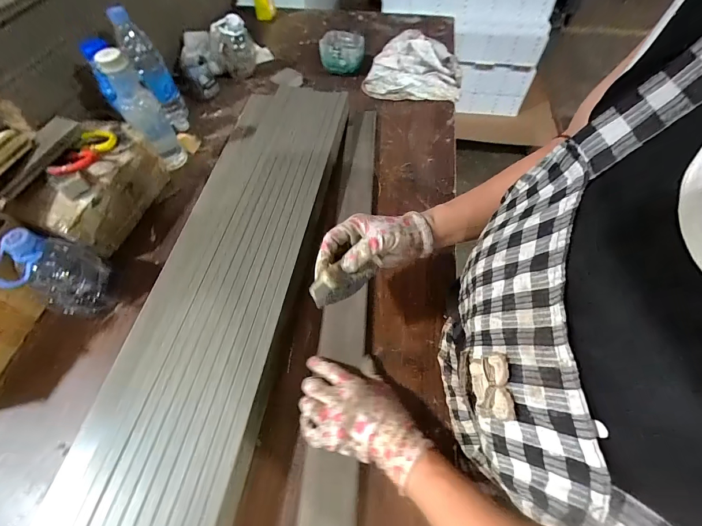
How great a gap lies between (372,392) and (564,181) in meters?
0.288

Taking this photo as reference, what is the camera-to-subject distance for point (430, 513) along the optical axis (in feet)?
1.005

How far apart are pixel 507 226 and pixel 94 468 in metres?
0.532

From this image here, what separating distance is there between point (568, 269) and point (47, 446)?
0.593 metres

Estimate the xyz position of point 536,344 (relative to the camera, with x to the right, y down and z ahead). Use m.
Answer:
(0.121, 0.053, 0.213)

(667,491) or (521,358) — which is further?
(521,358)

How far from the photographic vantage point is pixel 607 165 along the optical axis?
0.202 m

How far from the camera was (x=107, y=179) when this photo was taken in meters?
0.517

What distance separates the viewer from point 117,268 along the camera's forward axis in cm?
52.4

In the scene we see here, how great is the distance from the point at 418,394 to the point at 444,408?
3.5 centimetres

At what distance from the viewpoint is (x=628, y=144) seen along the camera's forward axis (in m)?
0.193

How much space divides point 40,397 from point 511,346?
1.910 ft

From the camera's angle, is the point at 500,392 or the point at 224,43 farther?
the point at 224,43

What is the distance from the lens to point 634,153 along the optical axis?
0.191m

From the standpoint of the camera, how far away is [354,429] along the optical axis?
14.37 inches

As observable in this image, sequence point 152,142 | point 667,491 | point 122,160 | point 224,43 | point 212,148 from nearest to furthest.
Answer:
point 667,491 → point 122,160 → point 152,142 → point 212,148 → point 224,43

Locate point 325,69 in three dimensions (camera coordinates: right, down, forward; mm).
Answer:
(-61, -473, 794)

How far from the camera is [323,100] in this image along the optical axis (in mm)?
674

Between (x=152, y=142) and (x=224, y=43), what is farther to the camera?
(x=224, y=43)

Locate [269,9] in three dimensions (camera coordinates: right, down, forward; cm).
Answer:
(-25.5, -79.7, 102.1)

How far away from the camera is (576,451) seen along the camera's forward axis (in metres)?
0.183

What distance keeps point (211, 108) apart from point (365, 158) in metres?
0.403

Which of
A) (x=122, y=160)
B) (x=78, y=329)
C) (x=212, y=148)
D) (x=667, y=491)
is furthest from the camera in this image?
(x=212, y=148)
